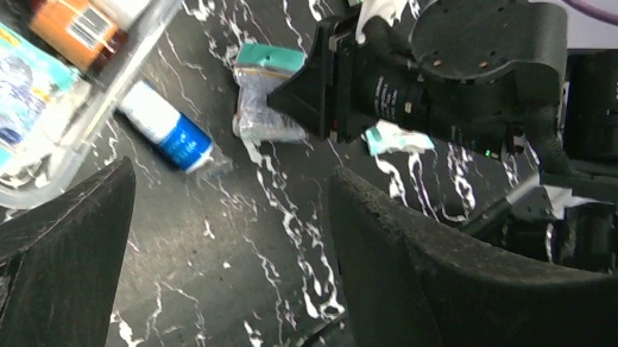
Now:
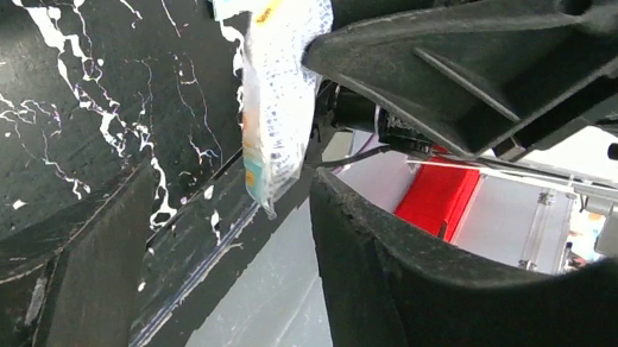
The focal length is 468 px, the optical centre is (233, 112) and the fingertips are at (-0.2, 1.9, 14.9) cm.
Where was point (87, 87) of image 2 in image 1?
[275, 192]
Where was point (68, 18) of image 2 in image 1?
[265, 146]
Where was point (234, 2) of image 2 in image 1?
[385, 142]
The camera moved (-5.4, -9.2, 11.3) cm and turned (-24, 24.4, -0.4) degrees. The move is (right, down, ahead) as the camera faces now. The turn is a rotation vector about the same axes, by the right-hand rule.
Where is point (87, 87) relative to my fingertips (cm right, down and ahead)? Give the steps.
In image 1: (275, 192)
Lens distortion: small
Corrected for the turn = (275, 192) rotated by (24, -24.4, 0.4) degrees = (65, -12)
Disparity in y = -12 - 87 = -99 px
Pixels from centre = -12 - 112 = -124 px
Depth = (focal length · move down - pixels from centre · move ahead) / disparity = (468 · (-9.2) - (-124) · 11.3) / (-99) = (-4305.6 - (-1401.2)) / (-99) = -2904.4 / (-99) = 29.3 cm
Right of the camera = (x - centre x) · depth / focal length = (87 - 233) · 29.3 / 468 = -9.1 cm
Down from the camera = (y - centre y) · depth / focal length = (87 - 112) · 29.3 / 468 = -1.6 cm
Offset = (right, down, depth) - fingertips = (-9.1, -1.6, 29.3) - (-0.2, 1.9, 14.9) = (-8.9, -3.5, 14.4) cm
If I closed now, would that point be between the fingertips? no
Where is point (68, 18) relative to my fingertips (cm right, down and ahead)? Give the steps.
In image 1: (265, 146)
Lens distortion: small
Corrected for the turn = (265, 146) rotated by (24, -24.4, 0.4) degrees = (51, -65)
Disparity in y = -65 - 18 = -83 px
Pixels from centre = -65 - 112 = -177 px
Depth = (focal length · move down - pixels from centre · move ahead) / disparity = (468 · (-9.2) - (-177) · 11.3) / (-83) = (-4305.6 - (-2000.1)) / (-83) = -2305.5 / (-83) = 27.8 cm
Right of the camera = (x - centre x) · depth / focal length = (68 - 233) · 27.8 / 468 = -9.8 cm
Down from the camera = (y - centre y) · depth / focal length = (18 - 112) · 27.8 / 468 = -5.6 cm
Offset = (right, down, depth) - fingertips = (-9.8, -5.6, 27.8) - (-0.2, 1.9, 14.9) = (-9.6, -7.5, 12.9) cm
If I closed now, would that point be between the fingertips? no
